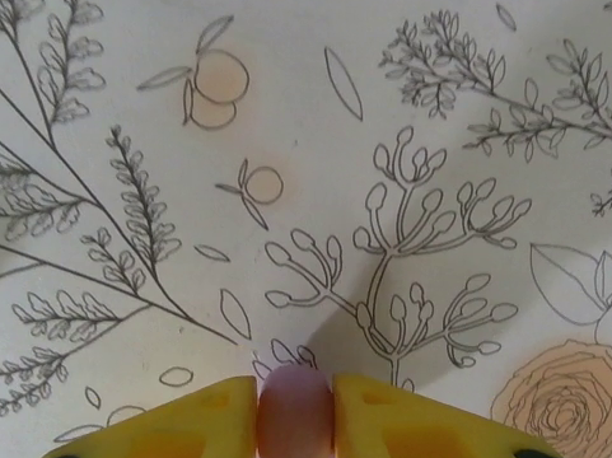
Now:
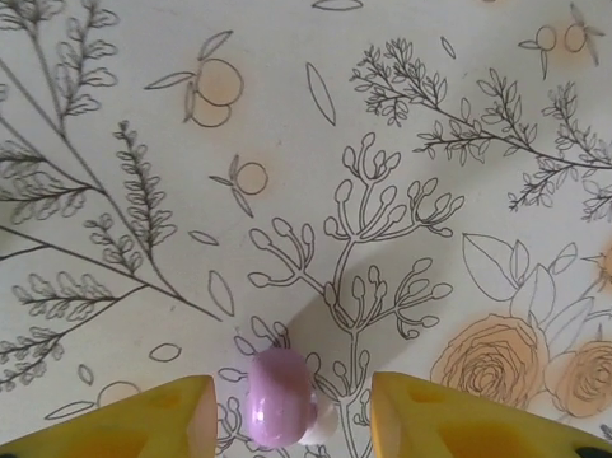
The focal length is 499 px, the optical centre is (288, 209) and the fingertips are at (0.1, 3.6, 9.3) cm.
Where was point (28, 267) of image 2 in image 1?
[26, 286]
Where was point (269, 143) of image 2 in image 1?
[283, 144]
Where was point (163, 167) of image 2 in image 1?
[162, 175]
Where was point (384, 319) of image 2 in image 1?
[431, 345]
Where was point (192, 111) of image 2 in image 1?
[192, 111]
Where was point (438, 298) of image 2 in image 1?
[499, 320]
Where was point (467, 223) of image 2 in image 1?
[536, 231]
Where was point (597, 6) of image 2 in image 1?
out of view
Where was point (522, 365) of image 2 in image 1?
out of view
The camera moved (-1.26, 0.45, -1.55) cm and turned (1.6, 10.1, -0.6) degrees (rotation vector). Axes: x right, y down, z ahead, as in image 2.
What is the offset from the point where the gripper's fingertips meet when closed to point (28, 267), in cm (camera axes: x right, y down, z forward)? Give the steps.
Match in image 1: (26, 286)
Lens distortion: small
Corrected for the turn = (26, 286) rotated by (-1.6, -10.1, 0.6) degrees = (-102, 307)
Shift in x = -102 - 28 = -130 px
Pixels from centre = -102 - 288 = -390 px
Depth = (focal length · move right - pixels from centre · move ahead) / shift = (499 · (-1.26) - (-390) · (-1.55)) / (-130) = (-628.74 - 604.5) / (-130) = -1233.24 / (-130) = 9.5 cm
Right of the camera = (x - centre x) · depth / focal length = (28 - 288) · 9.5 / 499 = -4.9 cm
Down from the camera = (y - centre y) · depth / focal length = (267 - 209) · 9.5 / 499 = 1.1 cm
From the fingertips = (right, down, depth) - fingertips = (-4.9, 1.1, 9.5) - (0.1, 3.6, 9.3) = (-5.0, -2.5, 0.2) cm
Is that point where the fingertips would close? no
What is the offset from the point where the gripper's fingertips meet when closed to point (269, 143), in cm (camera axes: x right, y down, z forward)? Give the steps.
Match in image 1: (283, 144)
Lens distortion: small
Corrected for the turn = (283, 144) rotated by (-1.6, -10.1, 0.6) degrees = (195, 157)
Shift in x = 195 - 269 = -74 px
Pixels from centre = 195 - 288 = -93 px
Depth = (focal length · move right - pixels from centre · move ahead) / shift = (499 · (-1.26) - (-93) · (-1.55)) / (-74) = (-628.74 - 144.15) / (-74) = -772.89 / (-74) = 10.4 cm
Right of the camera = (x - centre x) · depth / focal length = (269 - 288) · 10.4 / 499 = -0.4 cm
Down from the camera = (y - centre y) · depth / focal length = (143 - 209) · 10.4 / 499 = -1.4 cm
From the fingertips = (right, down, depth) - fingertips = (-0.4, -1.4, 10.4) - (0.1, 3.6, 9.3) = (-0.5, -5.0, 1.1) cm
Is that point where the fingertips would close? no
